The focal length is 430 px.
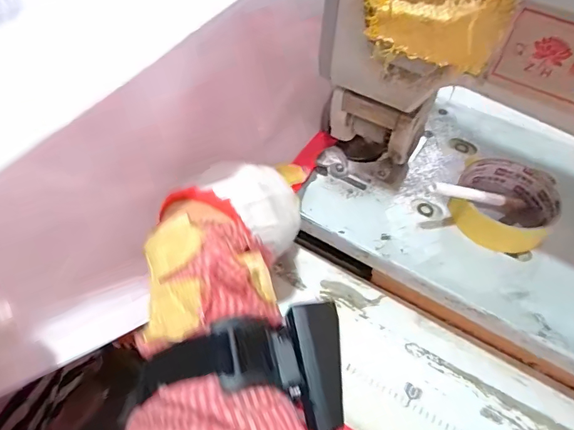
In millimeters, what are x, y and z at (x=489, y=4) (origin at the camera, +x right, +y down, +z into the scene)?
(112, -117, 239)

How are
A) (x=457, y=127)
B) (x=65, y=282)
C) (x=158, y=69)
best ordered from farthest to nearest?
(x=457, y=127) → (x=158, y=69) → (x=65, y=282)

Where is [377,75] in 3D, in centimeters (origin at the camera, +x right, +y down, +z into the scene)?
(6.6, -10.3, 31.7)

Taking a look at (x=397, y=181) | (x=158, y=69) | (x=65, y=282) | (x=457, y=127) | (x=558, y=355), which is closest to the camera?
(x=65, y=282)

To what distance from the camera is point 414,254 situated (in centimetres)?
34.7

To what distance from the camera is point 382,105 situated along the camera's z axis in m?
0.337

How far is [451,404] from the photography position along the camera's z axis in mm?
325

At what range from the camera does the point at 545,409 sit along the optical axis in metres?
0.326

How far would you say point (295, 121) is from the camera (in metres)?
0.428

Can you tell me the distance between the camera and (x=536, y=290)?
0.329 m

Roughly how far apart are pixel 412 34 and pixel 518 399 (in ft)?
0.919

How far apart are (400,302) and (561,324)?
0.119 m

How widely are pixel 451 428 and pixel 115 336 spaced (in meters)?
0.244

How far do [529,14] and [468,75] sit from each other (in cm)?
4.8

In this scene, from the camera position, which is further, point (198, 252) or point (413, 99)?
point (413, 99)

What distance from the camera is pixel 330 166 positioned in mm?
396

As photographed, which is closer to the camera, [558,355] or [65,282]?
[65,282]

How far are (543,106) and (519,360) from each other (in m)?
0.207

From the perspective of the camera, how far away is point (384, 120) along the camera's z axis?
35.3cm

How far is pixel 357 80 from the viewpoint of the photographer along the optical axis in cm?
32.9

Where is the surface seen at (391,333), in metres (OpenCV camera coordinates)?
(0.087, 0.099, 0.358)

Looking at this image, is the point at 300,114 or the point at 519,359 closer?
the point at 519,359

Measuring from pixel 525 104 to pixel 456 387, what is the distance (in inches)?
8.44
